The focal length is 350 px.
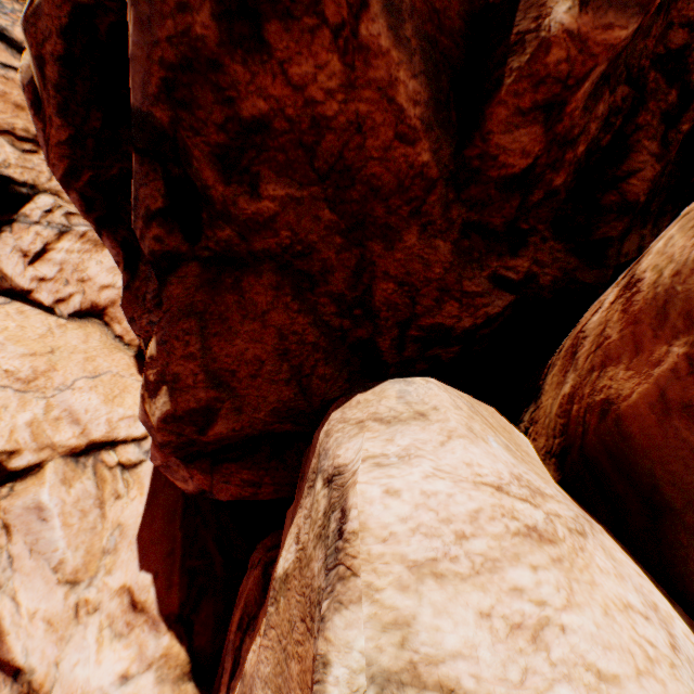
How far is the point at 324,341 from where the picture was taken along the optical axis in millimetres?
4621

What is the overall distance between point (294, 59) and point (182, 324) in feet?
9.78

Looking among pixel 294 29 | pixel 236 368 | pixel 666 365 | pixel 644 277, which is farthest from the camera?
pixel 236 368

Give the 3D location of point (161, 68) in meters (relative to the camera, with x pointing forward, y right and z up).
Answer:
(2.80, -1.50, 2.25)

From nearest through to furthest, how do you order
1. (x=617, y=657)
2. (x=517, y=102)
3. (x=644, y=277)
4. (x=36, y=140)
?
1. (x=617, y=657)
2. (x=644, y=277)
3. (x=517, y=102)
4. (x=36, y=140)

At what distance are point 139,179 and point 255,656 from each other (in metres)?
4.83

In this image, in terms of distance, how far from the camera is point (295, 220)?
3795mm

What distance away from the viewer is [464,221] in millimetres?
4246

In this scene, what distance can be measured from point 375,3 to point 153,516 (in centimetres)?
1159

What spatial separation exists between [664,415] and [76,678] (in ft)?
38.1

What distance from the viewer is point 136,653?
7.32 metres

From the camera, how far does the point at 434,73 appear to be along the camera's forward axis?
323cm

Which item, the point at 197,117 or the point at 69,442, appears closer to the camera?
the point at 197,117

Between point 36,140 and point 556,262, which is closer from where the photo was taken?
point 556,262

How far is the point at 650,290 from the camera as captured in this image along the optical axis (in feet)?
7.59

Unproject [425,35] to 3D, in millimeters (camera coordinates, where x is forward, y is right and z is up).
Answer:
(3059, 693, 2748)

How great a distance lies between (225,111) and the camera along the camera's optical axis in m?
2.98

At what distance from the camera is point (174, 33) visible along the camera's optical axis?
264 cm

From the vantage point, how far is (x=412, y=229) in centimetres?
407

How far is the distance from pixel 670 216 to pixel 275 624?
8.82 metres

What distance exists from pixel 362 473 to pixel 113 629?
9.55 meters

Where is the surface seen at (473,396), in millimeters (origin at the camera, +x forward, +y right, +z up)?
(6027, 2194, -857)
